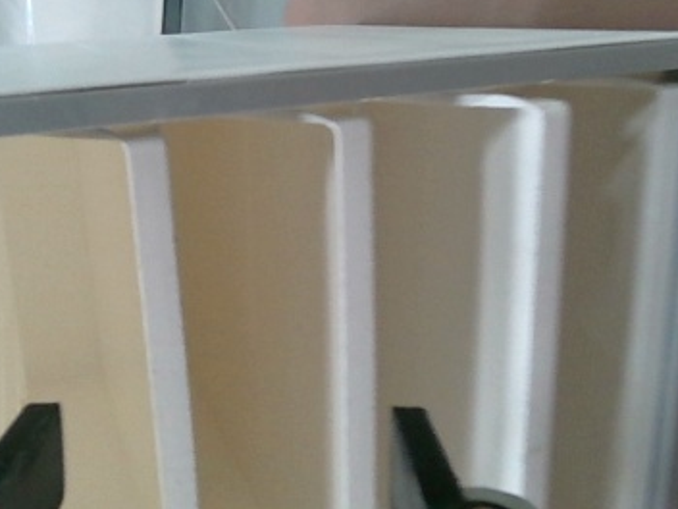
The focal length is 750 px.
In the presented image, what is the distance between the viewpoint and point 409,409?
0.16 m

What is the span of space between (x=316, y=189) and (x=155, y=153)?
60 mm

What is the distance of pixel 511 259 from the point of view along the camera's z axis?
0.940 ft

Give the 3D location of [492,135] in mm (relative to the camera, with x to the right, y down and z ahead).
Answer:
(55, -43, 273)

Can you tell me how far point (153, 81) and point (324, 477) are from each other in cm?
16.0

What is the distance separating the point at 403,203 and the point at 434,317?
0.166ft

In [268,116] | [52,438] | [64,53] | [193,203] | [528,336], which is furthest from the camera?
[64,53]

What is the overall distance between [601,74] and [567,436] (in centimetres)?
16.9

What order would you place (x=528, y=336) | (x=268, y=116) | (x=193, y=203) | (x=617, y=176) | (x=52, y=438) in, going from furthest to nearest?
(x=617, y=176)
(x=528, y=336)
(x=193, y=203)
(x=268, y=116)
(x=52, y=438)

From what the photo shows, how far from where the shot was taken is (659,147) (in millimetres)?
299

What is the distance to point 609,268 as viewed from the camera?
1.074 ft

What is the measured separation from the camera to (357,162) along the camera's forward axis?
0.785 feet

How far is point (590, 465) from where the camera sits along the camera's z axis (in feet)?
1.17

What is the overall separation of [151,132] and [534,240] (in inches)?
5.42

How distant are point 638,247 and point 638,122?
53mm

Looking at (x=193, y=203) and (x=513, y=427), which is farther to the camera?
(x=513, y=427)

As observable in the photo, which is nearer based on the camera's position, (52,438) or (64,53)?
(52,438)

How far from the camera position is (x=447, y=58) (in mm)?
237

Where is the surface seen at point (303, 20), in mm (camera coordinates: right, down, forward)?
(-33, -216, 673)

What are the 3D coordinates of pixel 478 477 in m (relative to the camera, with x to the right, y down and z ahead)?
(0.056, 0.090, 0.322)

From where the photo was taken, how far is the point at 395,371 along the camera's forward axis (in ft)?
0.97

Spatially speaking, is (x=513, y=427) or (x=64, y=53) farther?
(x=64, y=53)

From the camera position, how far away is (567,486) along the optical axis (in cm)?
36.0
